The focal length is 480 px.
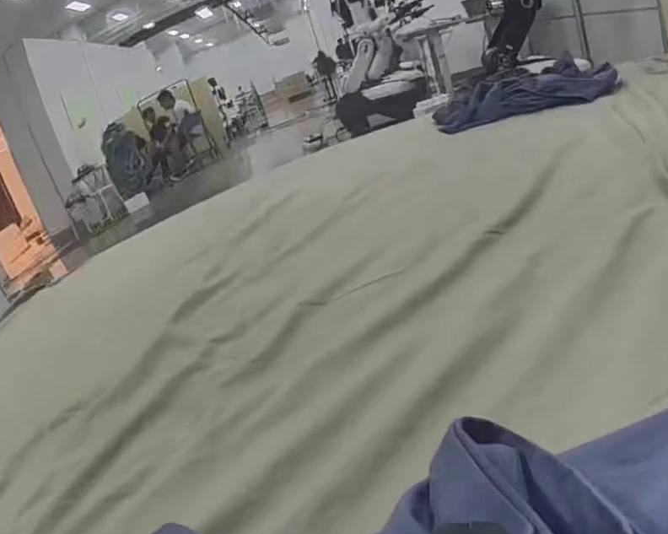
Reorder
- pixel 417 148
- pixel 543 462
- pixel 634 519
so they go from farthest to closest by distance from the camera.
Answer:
pixel 417 148
pixel 543 462
pixel 634 519

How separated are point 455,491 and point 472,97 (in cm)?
77.7

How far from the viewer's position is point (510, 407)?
0.610ft

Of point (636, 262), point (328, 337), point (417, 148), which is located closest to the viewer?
point (636, 262)

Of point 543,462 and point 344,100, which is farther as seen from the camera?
point 344,100

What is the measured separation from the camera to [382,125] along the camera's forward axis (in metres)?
4.086

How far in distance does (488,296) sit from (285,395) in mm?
130

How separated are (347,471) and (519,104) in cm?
71.2

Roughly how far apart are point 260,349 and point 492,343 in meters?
0.160

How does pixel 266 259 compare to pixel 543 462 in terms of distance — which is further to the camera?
pixel 266 259

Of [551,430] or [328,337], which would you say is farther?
[328,337]

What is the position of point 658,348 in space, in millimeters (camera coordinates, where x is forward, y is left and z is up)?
(176, -142, -35)

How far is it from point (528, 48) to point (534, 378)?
4663 mm

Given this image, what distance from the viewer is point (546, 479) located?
130mm

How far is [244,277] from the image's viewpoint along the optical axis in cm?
46.9

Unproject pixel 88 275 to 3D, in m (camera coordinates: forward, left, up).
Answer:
(0.931, 0.511, -0.005)

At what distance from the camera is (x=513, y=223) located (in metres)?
0.348

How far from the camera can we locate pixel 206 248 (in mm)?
649

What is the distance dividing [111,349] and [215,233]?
0.937 feet

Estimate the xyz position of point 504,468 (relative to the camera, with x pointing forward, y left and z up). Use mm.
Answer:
(138, -53, -65)

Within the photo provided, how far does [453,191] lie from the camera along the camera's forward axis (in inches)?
18.55

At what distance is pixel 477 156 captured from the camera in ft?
1.839

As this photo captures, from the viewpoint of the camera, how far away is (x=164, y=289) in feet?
1.835
